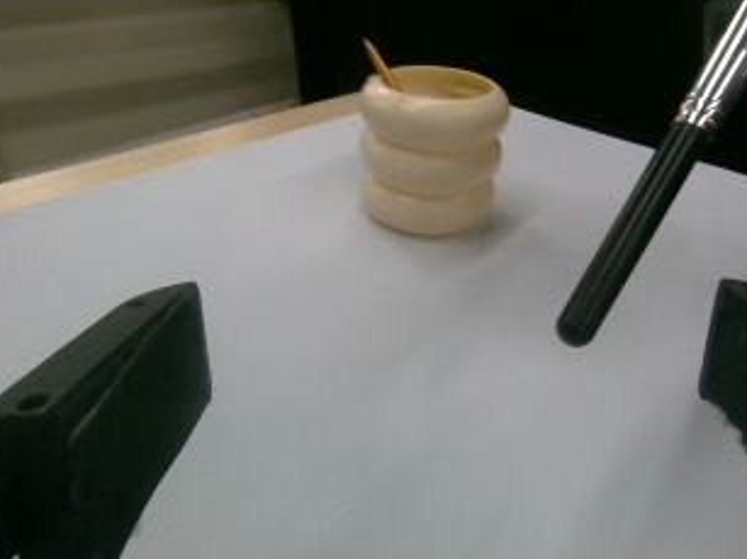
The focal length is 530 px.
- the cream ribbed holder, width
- 0.096 m.
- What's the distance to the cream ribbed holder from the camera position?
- 0.328 m.
